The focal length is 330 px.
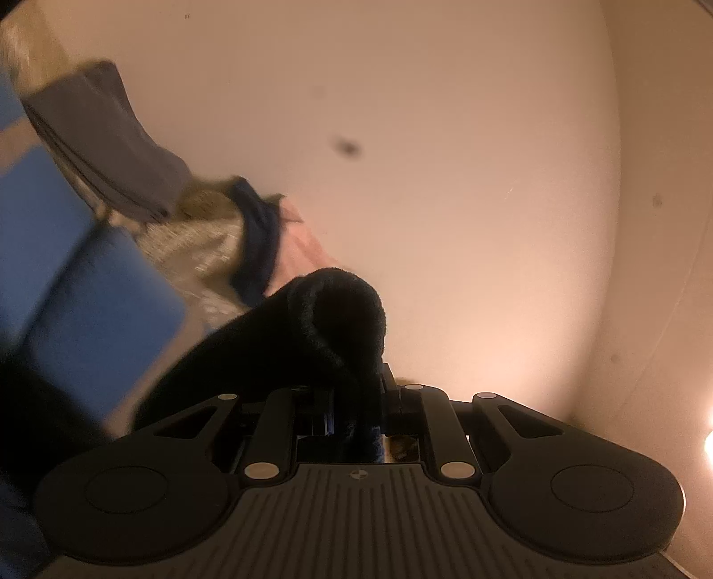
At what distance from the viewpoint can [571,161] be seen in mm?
923

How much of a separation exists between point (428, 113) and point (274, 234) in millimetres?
449

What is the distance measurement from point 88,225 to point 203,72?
0.339m

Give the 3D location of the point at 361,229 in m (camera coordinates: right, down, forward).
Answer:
(0.005, -0.158, 0.751)

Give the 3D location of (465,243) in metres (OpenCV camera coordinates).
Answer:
(0.301, -0.156, 0.899)

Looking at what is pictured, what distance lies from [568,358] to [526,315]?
0.833 m

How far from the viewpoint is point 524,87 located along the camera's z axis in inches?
28.06

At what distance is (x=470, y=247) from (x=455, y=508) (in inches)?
36.80

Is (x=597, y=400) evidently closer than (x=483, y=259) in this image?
No

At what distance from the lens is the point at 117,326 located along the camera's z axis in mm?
337

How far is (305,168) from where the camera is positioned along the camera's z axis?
630 mm

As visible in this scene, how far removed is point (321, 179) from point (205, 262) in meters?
0.308

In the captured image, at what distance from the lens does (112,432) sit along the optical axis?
1.148 feet

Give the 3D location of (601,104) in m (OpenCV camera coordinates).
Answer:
(0.937, -0.748, 0.855)

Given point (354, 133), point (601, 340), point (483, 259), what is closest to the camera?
point (354, 133)

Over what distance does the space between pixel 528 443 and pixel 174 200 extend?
1.778 ft

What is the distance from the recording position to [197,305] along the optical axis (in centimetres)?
48.5

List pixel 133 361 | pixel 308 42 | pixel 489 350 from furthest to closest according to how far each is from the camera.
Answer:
pixel 489 350, pixel 308 42, pixel 133 361

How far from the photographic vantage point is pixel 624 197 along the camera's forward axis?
3.749 feet

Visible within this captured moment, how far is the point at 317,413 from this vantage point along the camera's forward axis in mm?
92

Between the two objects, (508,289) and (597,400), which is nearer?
(508,289)

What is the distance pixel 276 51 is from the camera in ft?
1.577
